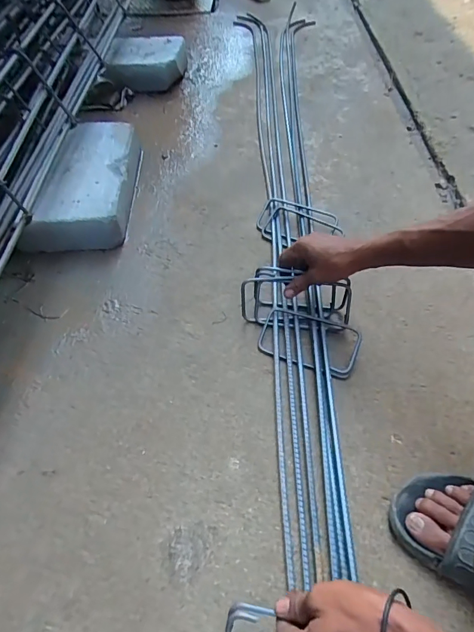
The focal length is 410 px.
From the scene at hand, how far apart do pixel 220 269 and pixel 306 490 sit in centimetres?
38.4

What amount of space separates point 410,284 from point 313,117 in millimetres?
540

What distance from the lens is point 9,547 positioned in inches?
18.38

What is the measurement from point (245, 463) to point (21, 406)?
0.320 metres

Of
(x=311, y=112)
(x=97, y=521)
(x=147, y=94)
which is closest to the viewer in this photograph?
(x=97, y=521)

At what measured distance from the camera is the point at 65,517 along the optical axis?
1.591 feet

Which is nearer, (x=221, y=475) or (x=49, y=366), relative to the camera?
(x=221, y=475)

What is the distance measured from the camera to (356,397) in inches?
22.24

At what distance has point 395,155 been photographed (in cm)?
91.5

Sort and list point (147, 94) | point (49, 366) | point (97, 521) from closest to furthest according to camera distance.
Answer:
point (97, 521), point (49, 366), point (147, 94)

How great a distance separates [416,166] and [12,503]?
94.2 cm

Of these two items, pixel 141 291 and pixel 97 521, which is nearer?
pixel 97 521

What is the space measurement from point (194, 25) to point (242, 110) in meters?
0.647

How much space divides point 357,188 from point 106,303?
1.783 feet

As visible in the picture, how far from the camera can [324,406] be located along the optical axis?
1.815 ft

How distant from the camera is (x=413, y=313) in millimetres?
651

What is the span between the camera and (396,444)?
525 mm

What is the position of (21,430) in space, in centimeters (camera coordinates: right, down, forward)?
(-28.8, 15.3, 55.4)

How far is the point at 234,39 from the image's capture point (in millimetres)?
1353

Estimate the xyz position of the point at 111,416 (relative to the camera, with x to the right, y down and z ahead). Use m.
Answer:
(-0.170, 0.136, 0.561)

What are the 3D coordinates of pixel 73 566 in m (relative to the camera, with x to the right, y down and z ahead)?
(-0.179, 0.275, 0.454)

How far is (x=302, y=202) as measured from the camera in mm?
805
